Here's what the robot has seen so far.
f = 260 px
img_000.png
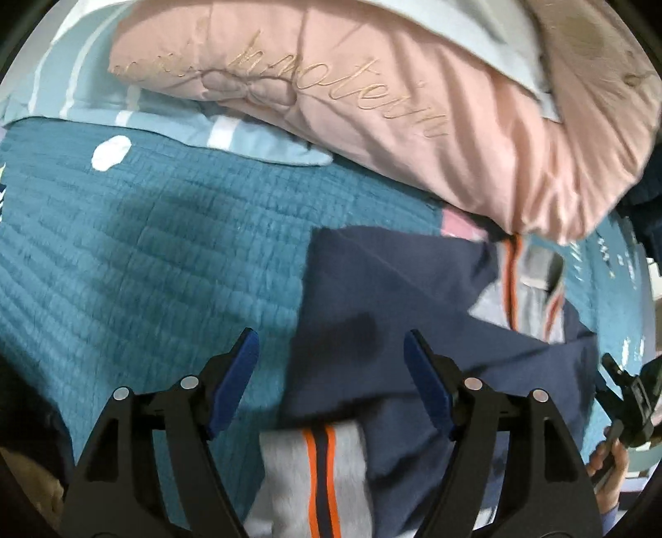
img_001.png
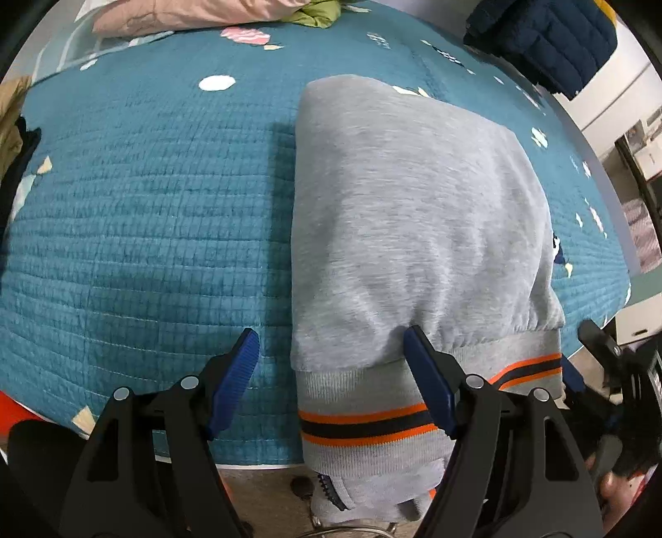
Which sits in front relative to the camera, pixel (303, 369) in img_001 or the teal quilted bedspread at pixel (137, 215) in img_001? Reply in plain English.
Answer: Looks like pixel (303, 369) in img_001.
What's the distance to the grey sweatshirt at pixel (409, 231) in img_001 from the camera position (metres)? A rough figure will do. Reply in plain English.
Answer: I'd say 0.12 m.
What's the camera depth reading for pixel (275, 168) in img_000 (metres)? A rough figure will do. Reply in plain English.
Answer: I'd say 0.17 m.
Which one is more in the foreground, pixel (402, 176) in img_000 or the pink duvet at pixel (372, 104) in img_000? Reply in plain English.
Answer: The pink duvet at pixel (372, 104) in img_000 is closest.
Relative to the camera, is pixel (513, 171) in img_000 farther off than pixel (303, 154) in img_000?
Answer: No.
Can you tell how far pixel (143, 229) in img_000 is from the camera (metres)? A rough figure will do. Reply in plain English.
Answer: Around 0.13 m.
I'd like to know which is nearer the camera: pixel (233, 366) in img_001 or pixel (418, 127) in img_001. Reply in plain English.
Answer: It looks like pixel (233, 366) in img_001 is nearer.
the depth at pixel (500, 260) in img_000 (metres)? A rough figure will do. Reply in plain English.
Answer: Approximately 0.18 m.
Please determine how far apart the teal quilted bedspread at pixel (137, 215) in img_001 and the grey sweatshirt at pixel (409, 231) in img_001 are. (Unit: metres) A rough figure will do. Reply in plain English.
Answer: About 0.19 m apart.
